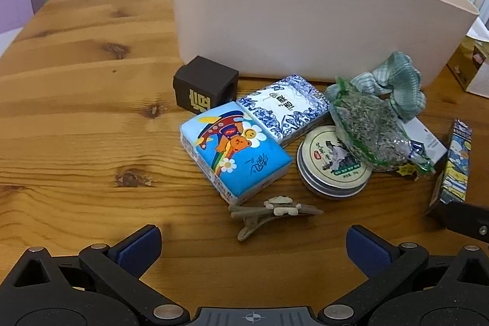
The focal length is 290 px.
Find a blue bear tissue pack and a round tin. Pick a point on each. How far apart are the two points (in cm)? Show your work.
Blue bear tissue pack: pixel (227, 143), depth ≈ 18.6 cm
Round tin: pixel (328, 169), depth ≈ 18.6 cm
Difference in the image plane ≈ 6.8 cm
Depth difference = 18.6 - 18.6 = 0.0 cm
Distance = √(difference in the image plane² + depth difference²) = √(6.8² + 0.0²) = 6.8 cm
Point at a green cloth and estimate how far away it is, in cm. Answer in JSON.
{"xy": [395, 77], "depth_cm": 21.1}
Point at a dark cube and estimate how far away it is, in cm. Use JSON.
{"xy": [204, 84], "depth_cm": 20.3}
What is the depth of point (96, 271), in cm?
7.5
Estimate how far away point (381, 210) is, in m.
0.20
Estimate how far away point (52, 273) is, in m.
0.07
